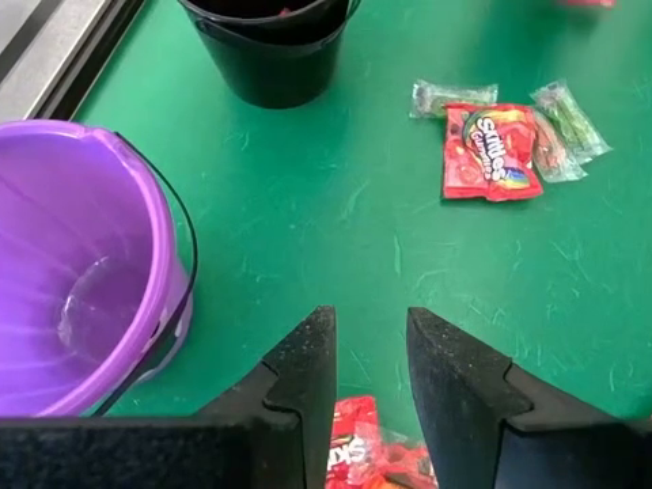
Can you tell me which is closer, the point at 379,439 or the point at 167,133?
the point at 379,439

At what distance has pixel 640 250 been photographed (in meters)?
0.34

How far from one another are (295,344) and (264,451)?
45 mm

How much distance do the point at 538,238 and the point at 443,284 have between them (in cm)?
8.7

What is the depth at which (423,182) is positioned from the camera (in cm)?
36.9

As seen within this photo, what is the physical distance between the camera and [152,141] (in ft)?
1.29

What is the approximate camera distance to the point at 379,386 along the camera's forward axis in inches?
12.48

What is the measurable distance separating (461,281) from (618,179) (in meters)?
0.17

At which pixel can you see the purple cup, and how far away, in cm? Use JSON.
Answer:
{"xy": [23, 273], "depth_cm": 31.1}

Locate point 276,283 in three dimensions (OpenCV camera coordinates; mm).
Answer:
(-39, 30, 346)

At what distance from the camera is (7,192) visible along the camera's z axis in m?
0.27

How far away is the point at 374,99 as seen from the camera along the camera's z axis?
39.8 centimetres

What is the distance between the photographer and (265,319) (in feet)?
1.10

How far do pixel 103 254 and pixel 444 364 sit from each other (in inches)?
12.87

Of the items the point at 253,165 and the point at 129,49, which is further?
the point at 129,49

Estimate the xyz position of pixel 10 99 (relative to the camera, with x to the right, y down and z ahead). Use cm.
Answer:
(-104.5, -47.9, 146.1)

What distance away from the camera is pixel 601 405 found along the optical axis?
307 millimetres

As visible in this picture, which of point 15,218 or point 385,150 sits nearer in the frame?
point 15,218
